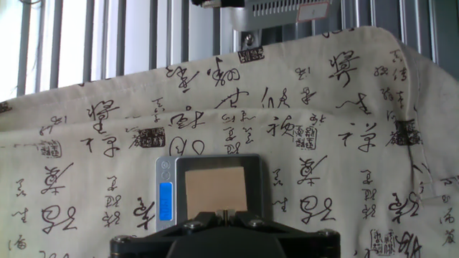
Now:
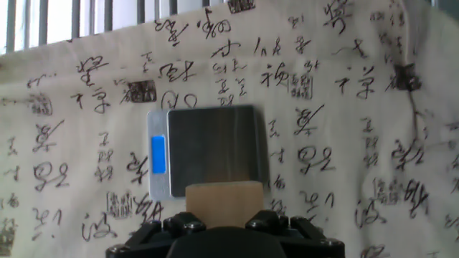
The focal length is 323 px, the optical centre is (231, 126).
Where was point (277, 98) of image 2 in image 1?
[282, 147]
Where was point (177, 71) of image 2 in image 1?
[187, 120]
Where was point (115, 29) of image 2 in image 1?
[127, 73]
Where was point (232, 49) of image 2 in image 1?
[240, 97]
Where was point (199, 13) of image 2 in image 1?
[209, 62]
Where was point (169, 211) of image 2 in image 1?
hidden
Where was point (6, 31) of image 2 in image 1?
[15, 70]
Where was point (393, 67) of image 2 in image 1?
[394, 123]
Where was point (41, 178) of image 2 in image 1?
[49, 220]
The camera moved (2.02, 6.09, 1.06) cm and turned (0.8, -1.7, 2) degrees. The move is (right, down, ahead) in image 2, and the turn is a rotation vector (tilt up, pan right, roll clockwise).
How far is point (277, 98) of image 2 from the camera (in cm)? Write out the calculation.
Same point in image 1: (282, 147)
Lens distortion: small
Without the rotation = (282, 147) rotated by (-0.8, 1.7, -2) degrees = (293, 150)
Shift in y = 150 - 98 = 52 px
Pixels from centre = 150 - 126 = 24 px
Depth = (focal length × move down - pixels from centre × move ahead) / shift = (323 × 6.09 - 24 × 1.06) / 52 = (1967.07 - 25.44) / 52 = 1941.63 / 52 = 37.3 cm
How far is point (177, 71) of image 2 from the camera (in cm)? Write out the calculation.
Same point in image 1: (187, 120)
Lens distortion: small
Without the rotation = (187, 120) rotated by (-0.8, 1.7, -2) degrees = (197, 126)
Shift in y = 126 - 71 = 55 px
Pixels from centre = 126 - 126 = 0 px
Depth = (focal length × move down - pixels from centre × move ahead) / shift = (323 × 6.09 - 0 × 1.06) / 55 = (1967.07 - 0) / 55 = 1967.07 / 55 = 35.8 cm
